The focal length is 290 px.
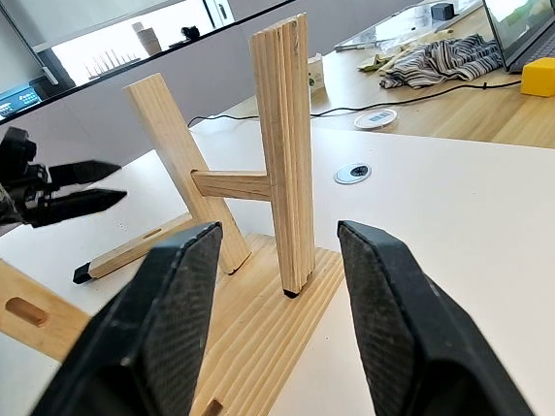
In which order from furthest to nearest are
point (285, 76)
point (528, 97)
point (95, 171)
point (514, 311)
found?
point (528, 97) → point (95, 171) → point (514, 311) → point (285, 76)

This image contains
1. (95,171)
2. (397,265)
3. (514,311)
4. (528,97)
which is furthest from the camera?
(528,97)

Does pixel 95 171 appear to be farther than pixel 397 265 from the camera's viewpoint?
Yes

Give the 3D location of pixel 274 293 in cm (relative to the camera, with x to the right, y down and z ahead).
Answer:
(-0.3, 8.6, 29.2)

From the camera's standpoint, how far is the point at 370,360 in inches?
2.94

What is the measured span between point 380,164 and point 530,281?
26.5cm

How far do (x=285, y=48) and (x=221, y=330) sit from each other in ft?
0.79

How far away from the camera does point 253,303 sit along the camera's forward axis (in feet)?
0.95

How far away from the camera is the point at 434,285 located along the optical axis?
64mm

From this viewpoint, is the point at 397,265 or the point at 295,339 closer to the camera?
the point at 397,265

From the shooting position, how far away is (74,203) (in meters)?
0.34

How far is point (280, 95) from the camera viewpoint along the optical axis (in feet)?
0.57

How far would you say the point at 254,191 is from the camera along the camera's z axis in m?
0.25

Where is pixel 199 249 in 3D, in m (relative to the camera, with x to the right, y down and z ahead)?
(-0.022, 0.012, 0.081)

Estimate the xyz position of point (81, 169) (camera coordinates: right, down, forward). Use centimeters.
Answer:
(-25.4, -5.0, 38.3)

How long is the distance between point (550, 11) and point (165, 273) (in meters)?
1.15

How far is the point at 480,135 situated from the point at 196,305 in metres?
0.55

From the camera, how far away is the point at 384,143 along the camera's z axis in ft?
1.71

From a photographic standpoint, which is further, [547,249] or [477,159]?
[477,159]

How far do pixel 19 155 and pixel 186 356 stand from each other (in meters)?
0.37

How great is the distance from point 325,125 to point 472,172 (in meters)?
0.39

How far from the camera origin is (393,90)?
0.75 m

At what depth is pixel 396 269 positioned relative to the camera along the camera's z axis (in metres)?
0.07
